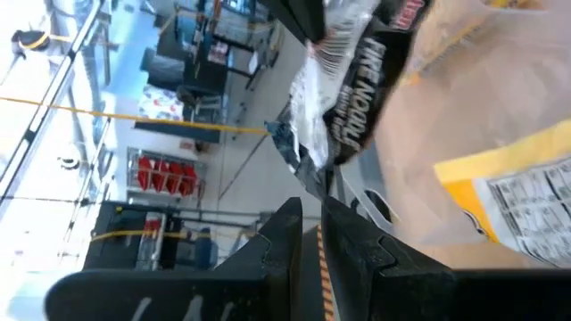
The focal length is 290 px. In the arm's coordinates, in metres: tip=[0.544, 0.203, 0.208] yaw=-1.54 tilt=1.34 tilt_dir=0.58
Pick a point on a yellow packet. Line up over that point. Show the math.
Yellow packet: pixel (506, 183)
Going straight down, the gripper lands at: (491, 250)
Gap right in the image: about 0.029 m
Gap up in the image: about 0.017 m
Image right, in the arm's axes = (cos(yaw), sin(yaw)) = (cos(-1.54), sin(-1.54)) = (0.031, -1.000)
Image up, in the arm's axes = (-sin(yaw), cos(yaw)) = (1.000, 0.031)
Move = gap right * image right + gap up * image up = 0.029 * (0.031, -1.000) + 0.017 * (1.000, 0.031) = (0.018, -0.028) m
Goal = tip + move = (0.544, 0.203) + (0.018, -0.028) = (0.562, 0.175) m
Length of the move = sqrt(0.018^2 + (-0.028)^2) = 0.033 m
Lined up to begin with (within 0.02 m)? 0.033 >= 0.02, so no
